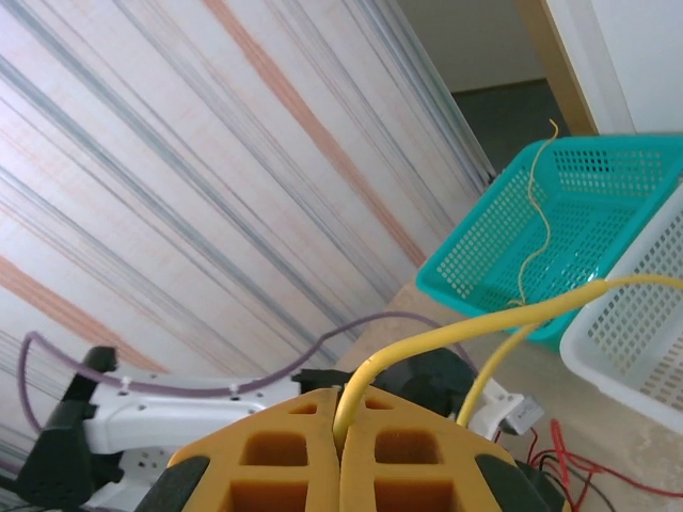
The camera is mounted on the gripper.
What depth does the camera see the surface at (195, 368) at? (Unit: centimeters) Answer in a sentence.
The distance between the lens and the surface at (195, 368) is 79.0 cm.
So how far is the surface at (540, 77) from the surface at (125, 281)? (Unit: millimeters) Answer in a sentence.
A straight line from the surface at (540, 77) to the surface at (125, 281) would be 2789 mm long.
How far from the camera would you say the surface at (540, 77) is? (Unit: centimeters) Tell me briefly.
The surface at (540, 77) is at a depth of 264.1 cm.
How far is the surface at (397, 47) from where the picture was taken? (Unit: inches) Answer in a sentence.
In camera coordinates, the surface at (397, 47) has a depth of 31.9 in.
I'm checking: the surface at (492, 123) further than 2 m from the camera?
Yes.
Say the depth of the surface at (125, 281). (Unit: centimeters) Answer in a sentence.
From where the picture was taken, the surface at (125, 281) is about 70.2 cm away.
